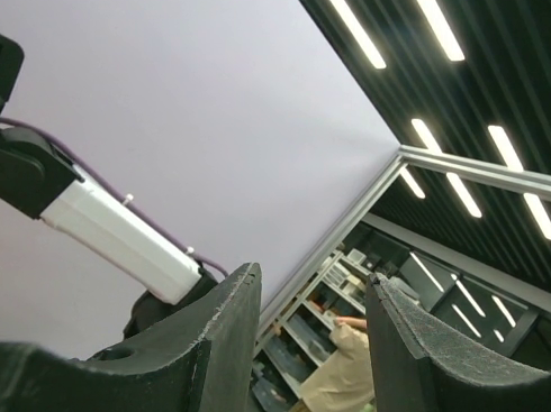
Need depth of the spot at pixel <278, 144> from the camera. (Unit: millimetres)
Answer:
~899mm
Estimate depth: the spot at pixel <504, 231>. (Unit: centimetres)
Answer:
~373.8cm
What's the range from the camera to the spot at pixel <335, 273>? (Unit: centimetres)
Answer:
~543.0cm
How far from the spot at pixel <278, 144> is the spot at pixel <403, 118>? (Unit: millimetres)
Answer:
~2902mm
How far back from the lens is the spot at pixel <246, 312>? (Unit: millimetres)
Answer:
~124mm
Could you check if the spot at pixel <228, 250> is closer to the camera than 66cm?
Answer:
No
